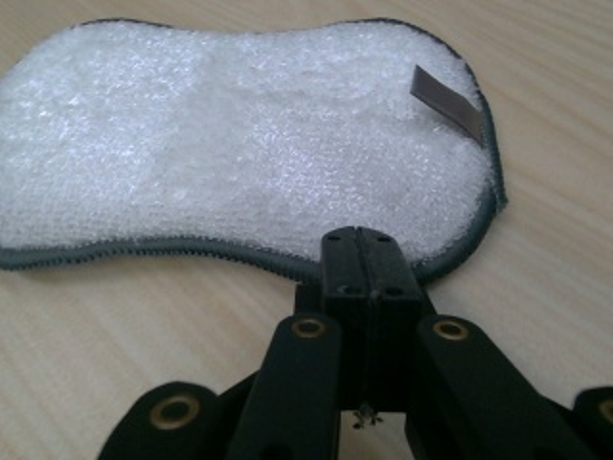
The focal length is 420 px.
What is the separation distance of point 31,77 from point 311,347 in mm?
150

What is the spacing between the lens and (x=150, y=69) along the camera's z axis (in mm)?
149

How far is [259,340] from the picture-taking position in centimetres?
11.6

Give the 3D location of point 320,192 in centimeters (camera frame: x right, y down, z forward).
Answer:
(0.4, -1.0, 11.1)

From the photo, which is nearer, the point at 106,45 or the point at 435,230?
the point at 435,230

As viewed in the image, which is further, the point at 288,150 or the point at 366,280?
the point at 288,150

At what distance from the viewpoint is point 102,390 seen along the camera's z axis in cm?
11.3

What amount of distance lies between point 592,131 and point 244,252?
0.12 meters

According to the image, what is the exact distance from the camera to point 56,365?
11.6cm

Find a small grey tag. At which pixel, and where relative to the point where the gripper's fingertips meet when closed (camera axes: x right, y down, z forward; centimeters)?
(447,104), offset (3.6, -4.8, 2.4)

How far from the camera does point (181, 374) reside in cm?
11.3

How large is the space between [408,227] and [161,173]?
0.259 feet

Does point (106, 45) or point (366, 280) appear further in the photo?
point (106, 45)

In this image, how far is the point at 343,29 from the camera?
15.3cm

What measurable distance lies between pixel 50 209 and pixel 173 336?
0.185 ft

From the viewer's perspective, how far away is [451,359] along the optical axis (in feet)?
0.20

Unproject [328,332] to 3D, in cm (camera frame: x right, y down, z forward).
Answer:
(0.4, 1.7, 6.8)

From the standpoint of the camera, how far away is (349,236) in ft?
0.32
